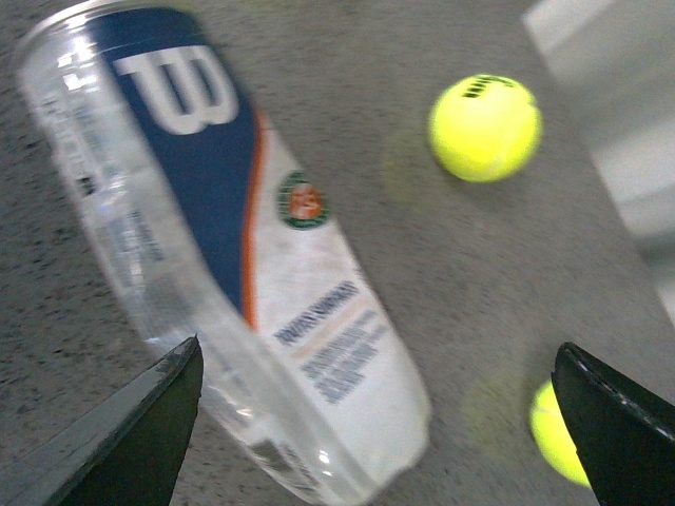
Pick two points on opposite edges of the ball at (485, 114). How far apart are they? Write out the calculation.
Actual size ≈ 6.8 cm
Opposite edges: (485, 75), (485, 181)
Apparent size = 181 − 75 = 106 px
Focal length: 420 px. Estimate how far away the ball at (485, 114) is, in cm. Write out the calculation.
Distance from the camera = focal length × actual size ÷ apparent size = 420 × 6.8 ÷ 106 = 26.9 cm
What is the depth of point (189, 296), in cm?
16.3
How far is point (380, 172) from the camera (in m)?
0.293
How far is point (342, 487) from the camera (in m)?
0.172
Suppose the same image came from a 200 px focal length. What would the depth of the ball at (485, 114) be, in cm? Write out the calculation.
Distance from the camera = focal length × actual size ÷ apparent size = 200 × 6.8 ÷ 106 = 12.8 cm
